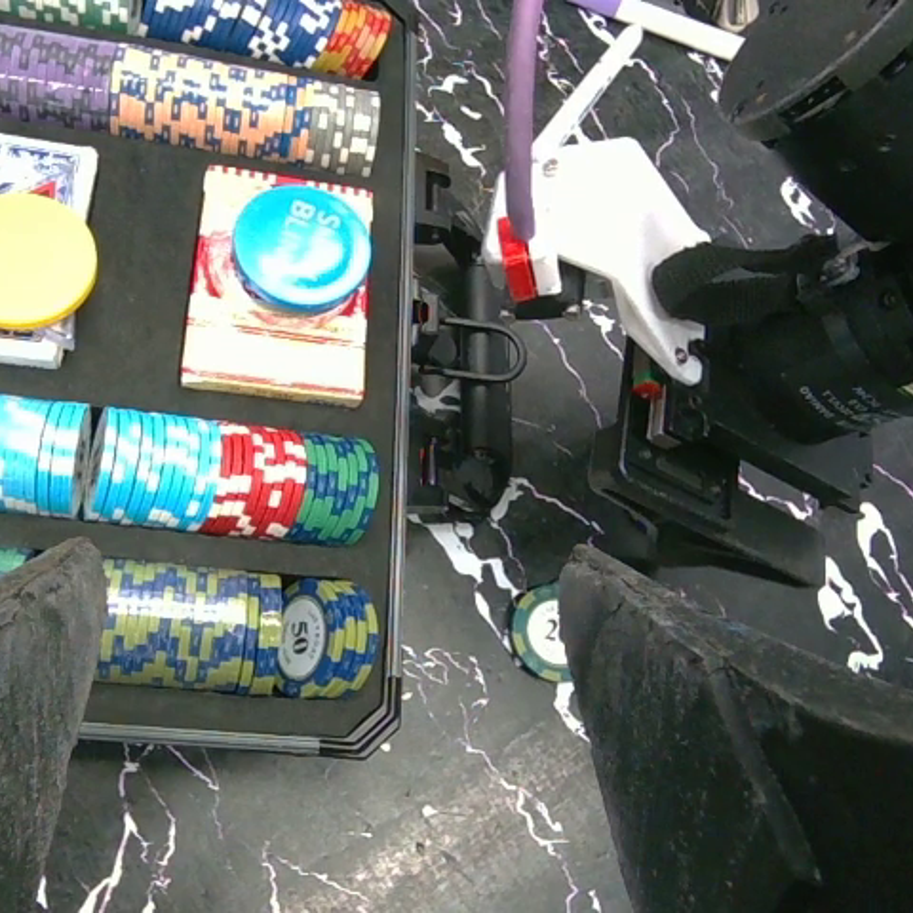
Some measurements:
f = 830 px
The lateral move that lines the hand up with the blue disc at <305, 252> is 1.1 centimeters left.
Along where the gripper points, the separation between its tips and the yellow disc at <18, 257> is 14.4 centimeters.
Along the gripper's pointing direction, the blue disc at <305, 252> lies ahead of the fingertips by 16.3 centimeters.
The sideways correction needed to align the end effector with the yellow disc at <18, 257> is 10.5 centimeters left.
